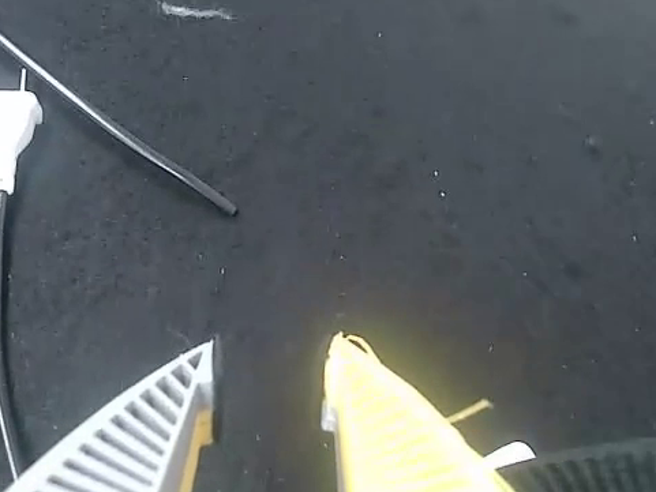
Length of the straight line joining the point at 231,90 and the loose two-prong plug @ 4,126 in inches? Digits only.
4
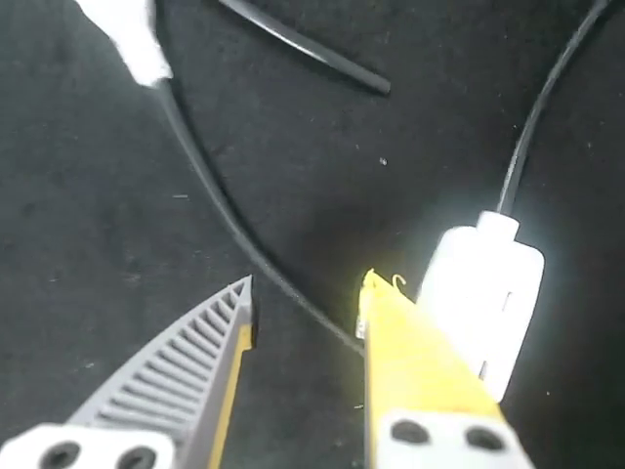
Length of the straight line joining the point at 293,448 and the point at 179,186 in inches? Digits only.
4
